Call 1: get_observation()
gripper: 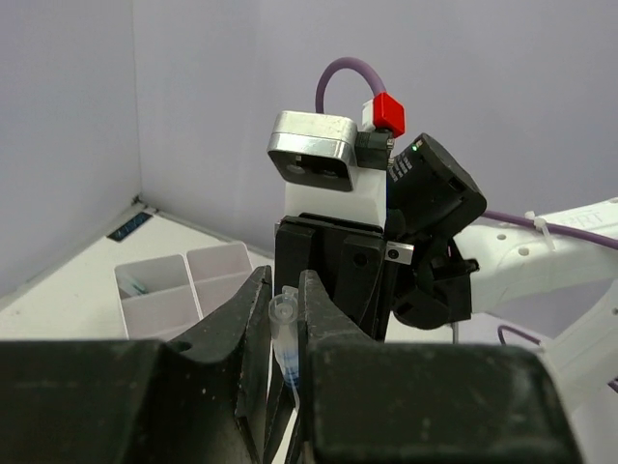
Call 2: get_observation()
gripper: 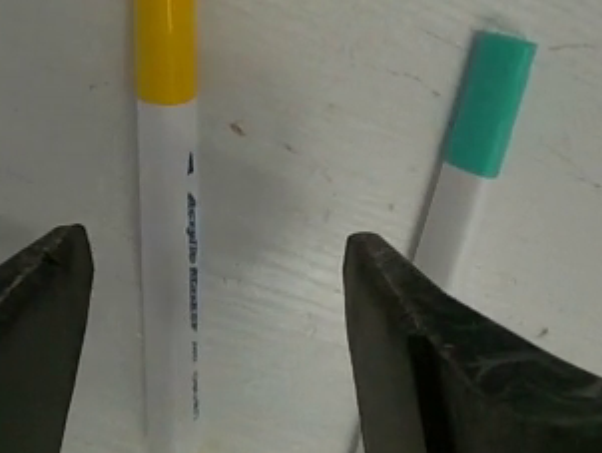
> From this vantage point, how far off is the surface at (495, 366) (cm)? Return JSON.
{"result_cm": 8.5}
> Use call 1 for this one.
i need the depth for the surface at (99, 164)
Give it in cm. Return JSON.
{"result_cm": 72.6}
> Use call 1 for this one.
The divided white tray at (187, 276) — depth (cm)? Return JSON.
{"result_cm": 54.7}
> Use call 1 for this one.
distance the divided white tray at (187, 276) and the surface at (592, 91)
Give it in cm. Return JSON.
{"result_cm": 61.8}
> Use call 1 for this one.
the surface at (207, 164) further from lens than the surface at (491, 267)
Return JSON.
{"result": true}
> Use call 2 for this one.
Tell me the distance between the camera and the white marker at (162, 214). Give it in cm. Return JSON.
{"result_cm": 17.0}
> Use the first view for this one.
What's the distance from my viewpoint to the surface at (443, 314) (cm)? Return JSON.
{"result_cm": 29.2}
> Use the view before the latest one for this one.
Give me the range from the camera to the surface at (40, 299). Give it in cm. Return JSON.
{"result_cm": 57.6}
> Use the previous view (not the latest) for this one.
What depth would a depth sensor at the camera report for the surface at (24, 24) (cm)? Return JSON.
{"result_cm": 50.1}
